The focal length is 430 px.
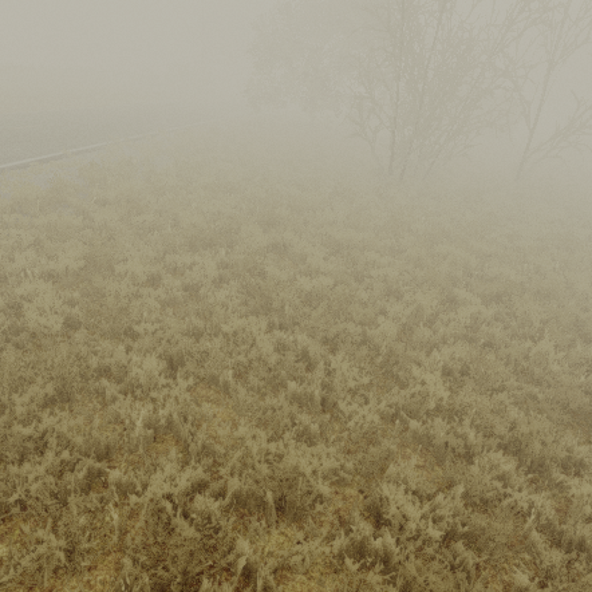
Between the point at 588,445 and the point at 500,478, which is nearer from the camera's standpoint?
the point at 500,478

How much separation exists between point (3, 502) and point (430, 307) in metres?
6.83

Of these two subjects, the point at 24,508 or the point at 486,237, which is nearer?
the point at 24,508

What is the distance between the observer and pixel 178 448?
4778mm

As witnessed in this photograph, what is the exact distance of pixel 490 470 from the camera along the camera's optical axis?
5061 mm

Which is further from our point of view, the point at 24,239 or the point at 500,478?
the point at 24,239

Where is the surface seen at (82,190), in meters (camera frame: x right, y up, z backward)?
(-5.99, 2.96, -11.36)

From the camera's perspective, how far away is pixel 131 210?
989cm

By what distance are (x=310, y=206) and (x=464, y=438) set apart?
8.51 metres

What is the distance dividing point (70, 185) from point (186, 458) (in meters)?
8.98

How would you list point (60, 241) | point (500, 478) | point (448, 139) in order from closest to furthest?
point (500, 478) < point (60, 241) < point (448, 139)

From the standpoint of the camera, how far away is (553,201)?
17.7m

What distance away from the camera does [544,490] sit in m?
4.77

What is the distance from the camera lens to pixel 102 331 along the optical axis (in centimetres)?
613

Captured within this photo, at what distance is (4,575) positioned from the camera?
306 centimetres

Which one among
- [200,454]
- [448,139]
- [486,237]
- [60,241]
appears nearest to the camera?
[200,454]

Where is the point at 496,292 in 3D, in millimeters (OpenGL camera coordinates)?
(4028, 118, -9063)

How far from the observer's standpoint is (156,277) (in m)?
7.74

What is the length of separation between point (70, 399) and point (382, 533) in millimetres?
3663
